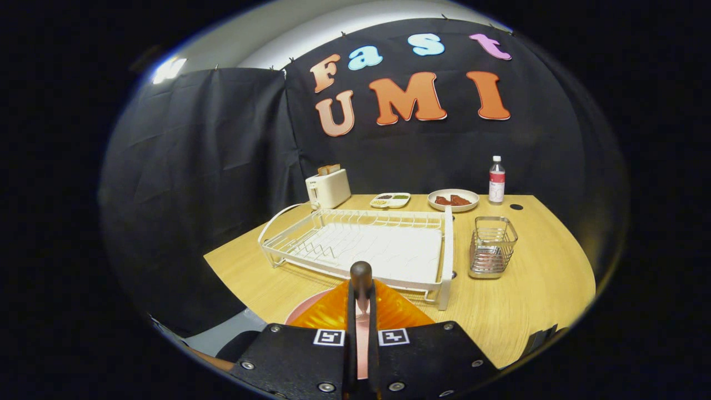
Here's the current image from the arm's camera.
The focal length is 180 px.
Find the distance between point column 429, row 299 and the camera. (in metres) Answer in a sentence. Along the camera's viewing axis, point column 429, row 299 is 0.235 meters out.
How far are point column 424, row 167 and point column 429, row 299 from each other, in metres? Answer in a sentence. Going straight from point column 424, row 167 to point column 429, row 299 covers 0.705 meters.
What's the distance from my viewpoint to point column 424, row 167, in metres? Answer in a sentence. Along the camera's viewing axis, point column 424, row 167 is 0.799 meters out.
